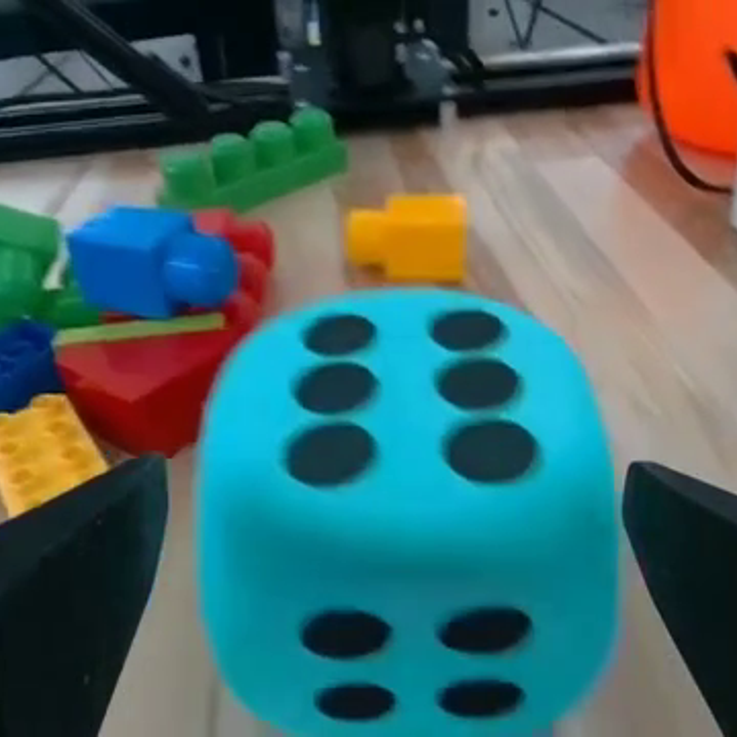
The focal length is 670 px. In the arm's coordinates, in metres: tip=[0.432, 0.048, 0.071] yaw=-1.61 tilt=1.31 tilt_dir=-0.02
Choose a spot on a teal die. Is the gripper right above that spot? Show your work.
Teal die: at (406, 512)
Where the gripper would land: (402, 503)
Error right in the picture ≈ 0.001 m
Error up in the picture ≈ -0.002 m
Picture right, in the arm's axes = (cos(yaw), sin(yaw)) = (cos(-1.61), sin(-1.61)) = (-0.039, -0.999)
Picture up, in the arm's axes = (-sin(yaw), cos(yaw)) = (0.999, -0.039)
Move = error right × picture right + error up × picture up = 0.001 × (-0.039, -0.999) + (-0.002) × (0.999, -0.039) = (-0.002, -0.001) m
New position = tip + move = (0.432, 0.048) + (-0.002, -0.001) = (0.430, 0.047) m
Distance to move = √((-0.002)² + (-0.001)²) = 0.002 m
Lined up (within 0.02 m)? 0.002 < 0.02, so yes
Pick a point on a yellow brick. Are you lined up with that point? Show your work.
Yellow brick: at (41, 453)
Where the gripper would land: (402, 503)
Error right in the picture ≈ -0.112 m
Error up in the picture ≈ 0.083 m
Picture right, in the arm's axes = (cos(yaw), sin(yaw)) = (cos(-1.61), sin(-1.61)) = (-0.039, -0.999)
Picture up, in the arm's axes = (-sin(yaw), cos(yaw)) = (0.999, -0.039)
Move = error right × picture right + error up × picture up = -0.112 × (-0.039, -0.999) + 0.083 × (0.999, -0.039) = (0.087, 0.109) m
New position = tip + move = (0.432, 0.048) + (0.087, 0.109) = (0.519, 0.157) m
Distance to move = √(0.087² + 0.109²) = 0.139 m
Lined up (within 0.02 m)? 0.139 ≥ 0.02, so no
